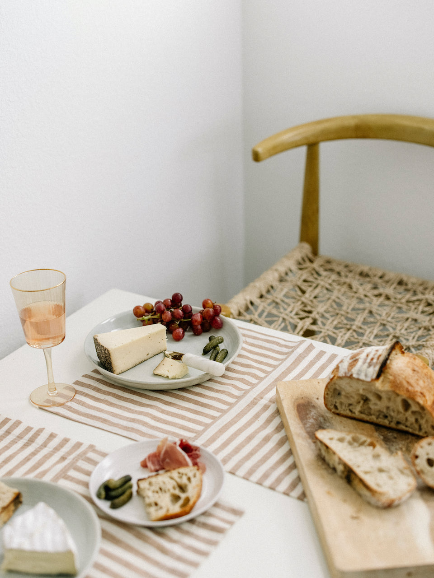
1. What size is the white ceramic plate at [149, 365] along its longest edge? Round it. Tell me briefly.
Around 9 inches long.
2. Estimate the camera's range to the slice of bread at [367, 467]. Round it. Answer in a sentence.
The camera is 39 inches from the slice of bread at [367, 467].
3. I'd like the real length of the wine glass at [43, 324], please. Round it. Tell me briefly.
8 inches.
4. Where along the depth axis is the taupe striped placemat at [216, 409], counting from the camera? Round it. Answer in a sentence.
I'd say 45 inches.
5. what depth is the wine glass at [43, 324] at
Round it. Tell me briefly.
About 44 inches.
